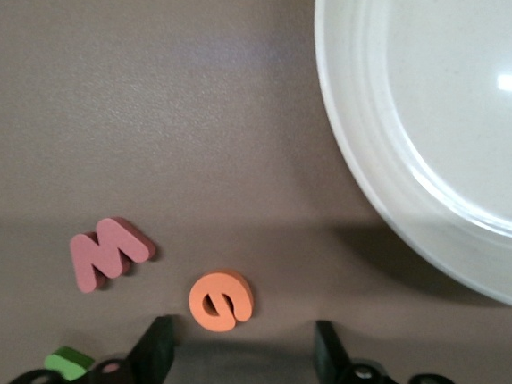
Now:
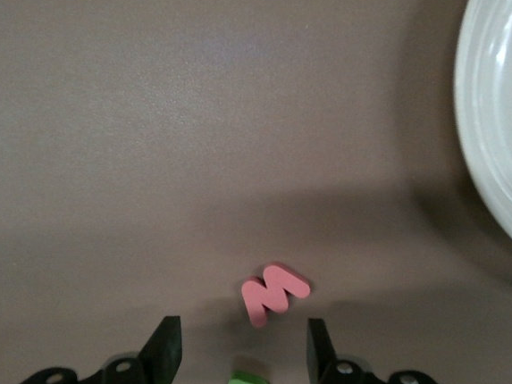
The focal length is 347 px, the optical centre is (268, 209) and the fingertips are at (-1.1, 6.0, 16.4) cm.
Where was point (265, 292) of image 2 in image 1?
[97, 250]
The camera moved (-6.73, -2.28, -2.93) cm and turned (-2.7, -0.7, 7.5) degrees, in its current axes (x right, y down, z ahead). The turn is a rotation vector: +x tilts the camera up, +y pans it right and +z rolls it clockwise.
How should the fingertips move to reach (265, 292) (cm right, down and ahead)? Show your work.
Match in image 1: (97, 250)
Lens distortion: small
Corrected for the turn = (97, 250) rotated by (2.7, 0.7, -7.5) degrees = (109, 255)
Parallax in x = 109 − 265 = -156 px
Pixels from centre = 109 − 268 = -159 px
Depth = (focal length × move right − pixels from centre × move ahead) / parallax = (347 × (-6.73) − (-159) × (-2.93)) / (-156) = (-2335.31 − 465.87) / (-156) = -2801.18 / (-156) = 18.0 cm
Right of the camera = (x − centre x) × depth / focal length = (265 − 268) × 18.0 / 347 = -0.2 cm
Down from the camera = (y − centre y) × depth / focal length = (292 − 209) × 18.0 / 347 = 4.3 cm
From the fingertips = (right, down, depth) − fingertips = (-0.2, 4.3, 18.0) − (-1.1, 6.0, 16.4) = (0.9, -1.7, 1.6) cm
Between the fingers? no
